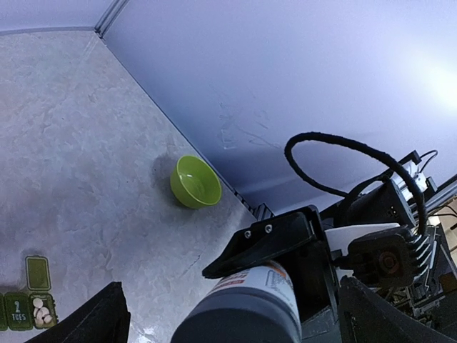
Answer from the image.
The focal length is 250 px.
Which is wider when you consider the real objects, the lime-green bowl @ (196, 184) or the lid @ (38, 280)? The lime-green bowl
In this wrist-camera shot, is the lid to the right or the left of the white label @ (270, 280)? Left
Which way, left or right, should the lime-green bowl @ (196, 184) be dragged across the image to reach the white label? Right
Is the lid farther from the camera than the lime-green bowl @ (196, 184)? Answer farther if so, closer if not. Closer
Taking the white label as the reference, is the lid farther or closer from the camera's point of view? Farther
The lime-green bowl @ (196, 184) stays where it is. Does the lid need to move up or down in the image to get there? Up
